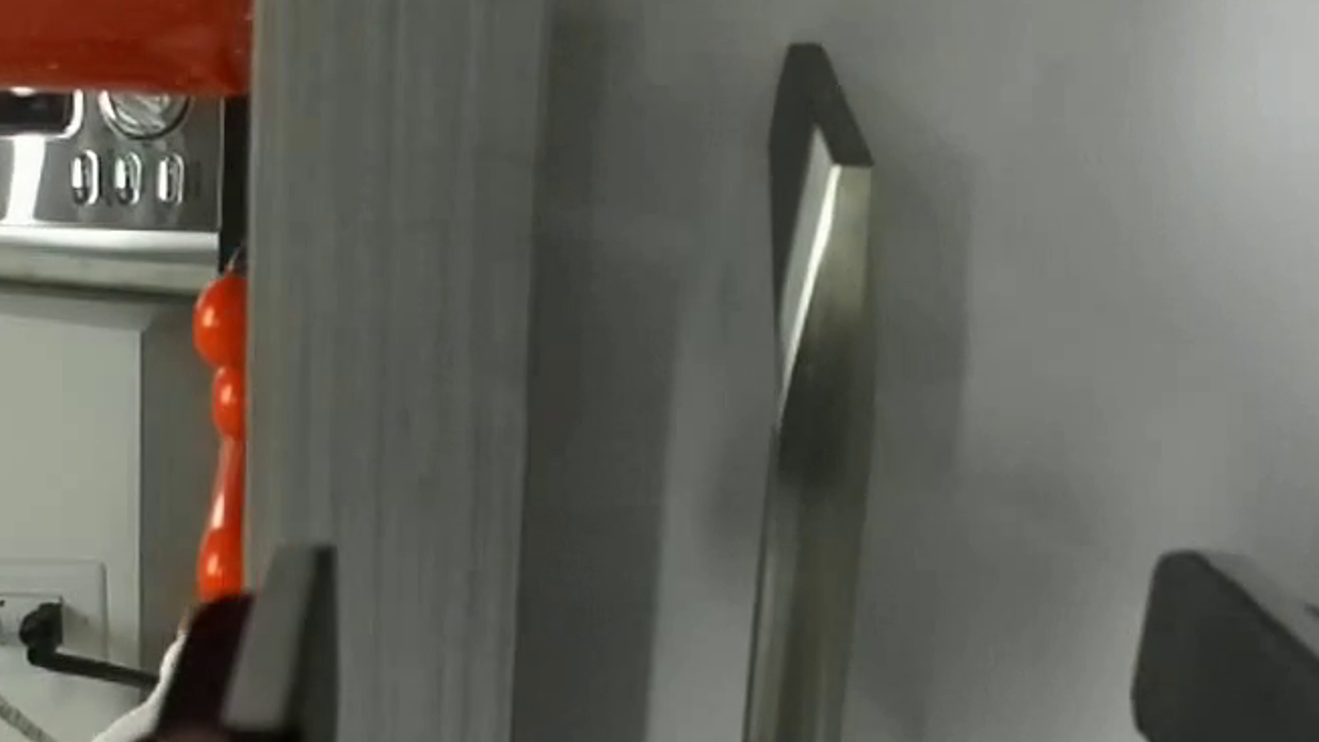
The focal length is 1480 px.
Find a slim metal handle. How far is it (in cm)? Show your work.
Location: (815, 148)
Edge pixels: (767, 483), (868, 488)
Span in pixels = sqrt((868 - 767)**2 + (488 - 483)**2) = 101 px
Actual span ~ 1.4 cm
Distance = focal length * actual span / span in pixels = 1480 * 1.4 / 101 = 20.5 cm
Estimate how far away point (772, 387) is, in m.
0.22
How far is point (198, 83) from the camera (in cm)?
24.9
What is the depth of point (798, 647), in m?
0.22
